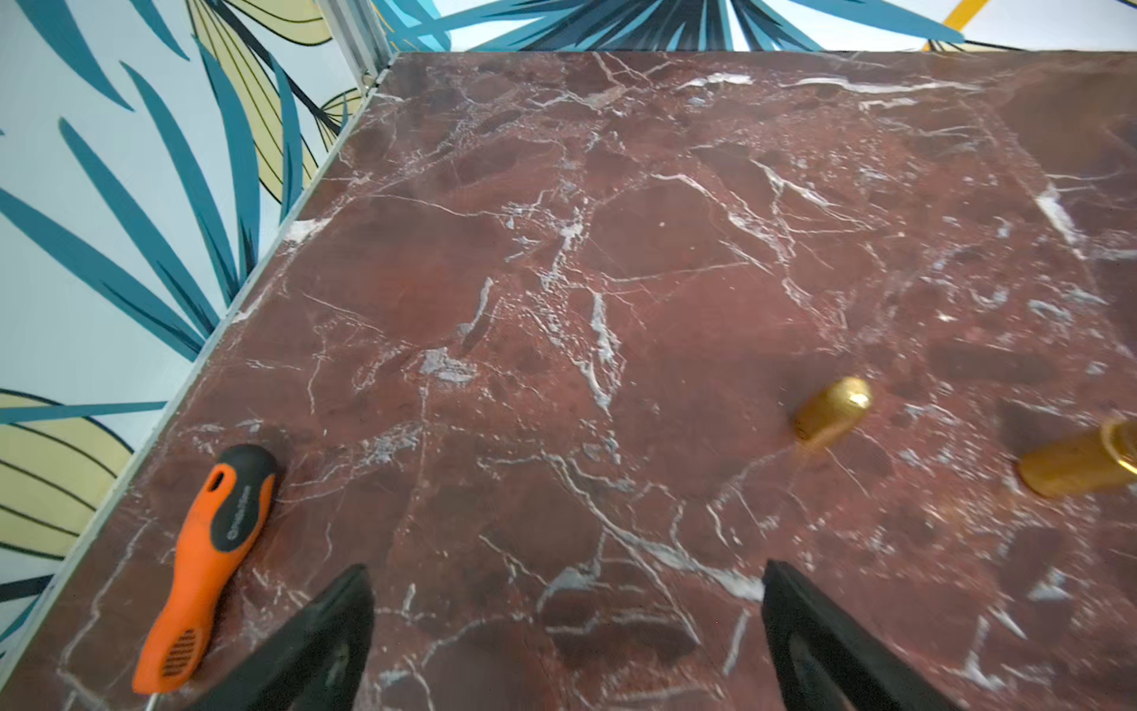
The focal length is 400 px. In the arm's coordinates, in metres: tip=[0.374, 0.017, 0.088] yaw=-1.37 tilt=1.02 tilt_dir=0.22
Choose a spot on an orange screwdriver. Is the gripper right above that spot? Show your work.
Orange screwdriver: at (227, 516)
Spot straight below the gripper: (575, 593)
Error right in the picture ~ -0.142 m
Error up in the picture ~ 0.026 m
Picture right, in the arm's axes = (cos(yaw), sin(yaw)) = (cos(-1.37), sin(-1.37)) = (0.199, -0.980)
Picture up, in the arm's axes = (-sin(yaw), cos(yaw)) = (0.980, 0.199)
Move = error right * picture right + error up * picture up = -0.142 * (0.199, -0.980) + 0.026 * (0.980, 0.199) = (-0.003, 0.144) m
Goal = tip + move = (0.374, 0.017) + (-0.003, 0.144) = (0.371, 0.161) m
Distance to move = sqrt((-0.003)**2 + 0.144**2) = 0.144 m
Lined up (within 0.02 m)? 0.144 >= 0.02, so no
